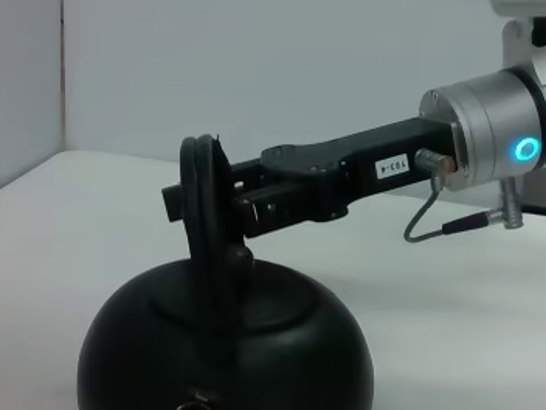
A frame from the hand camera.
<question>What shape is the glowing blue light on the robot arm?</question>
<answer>The glowing blue light is ring-shaped.</answer>
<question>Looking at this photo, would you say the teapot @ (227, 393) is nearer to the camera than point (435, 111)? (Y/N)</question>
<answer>Y.</answer>
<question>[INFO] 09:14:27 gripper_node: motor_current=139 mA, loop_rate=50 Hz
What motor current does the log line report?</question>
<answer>The log line reports a motor current of 139 mA.</answer>
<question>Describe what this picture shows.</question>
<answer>A robot arm with a black gripper is at the upright handle of a dark, rounded kettle-like object on a white surface.</answer>
